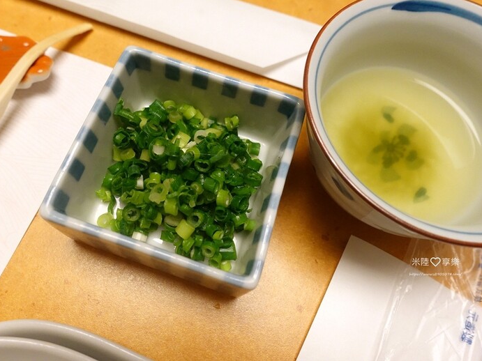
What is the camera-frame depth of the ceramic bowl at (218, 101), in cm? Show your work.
Edge pixels: (76, 136), (279, 203)
Real size parallel to the image plane: about 9.0 cm
Size in the image = sqrt((279 - 76)^2 + (203 - 136)^2) = 214 px
Focal length: about 390 px
Depth = focal length * real size / size in the image = 390 * 9.0 / 214 = 16.4 cm
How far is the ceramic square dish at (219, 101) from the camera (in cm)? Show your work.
Edge pixels: (72, 143), (277, 212)
Real size parallel to the image plane: about 9.0 cm
Size in the image = sqrt((277 - 72)^2 + (212 - 143)^2) = 216 px
Depth = focal length * real size / size in the image = 390 * 9.0 / 216 = 16.2 cm
